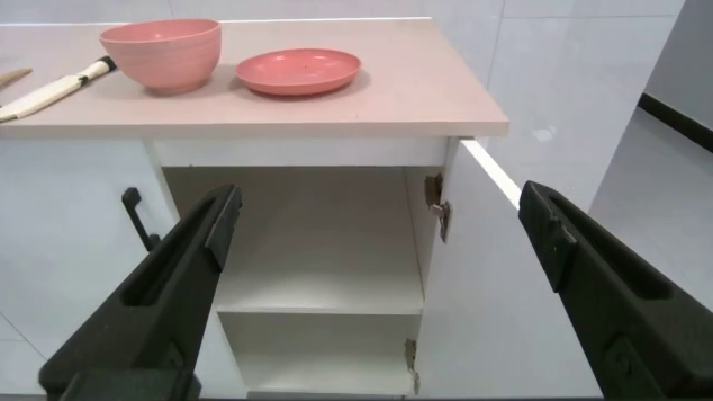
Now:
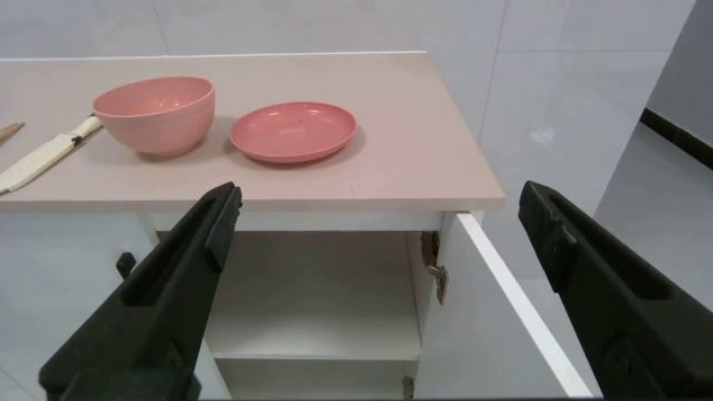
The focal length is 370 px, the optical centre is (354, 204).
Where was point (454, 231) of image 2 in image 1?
[459, 158]
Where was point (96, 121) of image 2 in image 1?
[103, 65]
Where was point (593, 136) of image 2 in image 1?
[595, 109]
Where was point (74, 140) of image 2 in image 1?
[81, 79]
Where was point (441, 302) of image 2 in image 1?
[445, 240]
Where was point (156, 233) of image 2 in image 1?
[162, 169]
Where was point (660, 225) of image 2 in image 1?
[661, 206]
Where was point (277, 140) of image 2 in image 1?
[282, 81]
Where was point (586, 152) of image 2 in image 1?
[588, 126]
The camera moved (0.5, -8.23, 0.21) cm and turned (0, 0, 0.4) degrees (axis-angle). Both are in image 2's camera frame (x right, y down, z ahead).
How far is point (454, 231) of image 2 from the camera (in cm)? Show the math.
In image 1: (459, 158)
Lens distortion: small
With the camera's turn undone = (459, 158) rotated by (0, 0, -0.4) degrees = (459, 157)
Parallax in y = 157 − 231 = -74 px
Pixels from centre = 157 − 204 = -47 px
Depth = (focal length × move down − pixels from centre × move ahead) ÷ parallax = (370 × (-8.23) − (-47) × 0.21) ÷ (-74) = (-3045.1 − (-9.87)) ÷ (-74) = -3035.23 ÷ (-74) = 41.0 cm
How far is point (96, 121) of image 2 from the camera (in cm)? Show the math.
In image 1: (103, 65)
Lens distortion: small
With the camera's turn undone = (103, 65) rotated by (0, 0, -0.4) degrees = (102, 67)
Parallax in y = 67 − 121 = -54 px
Pixels from centre = 67 − 204 = -137 px
Depth = (focal length × move down − pixels from centre × move ahead) ÷ parallax = (370 × (-8.23) − (-137) × 0.21) ÷ (-54) = (-3045.1 − (-28.77)) ÷ (-54) = -3016.33 ÷ (-54) = 55.9 cm
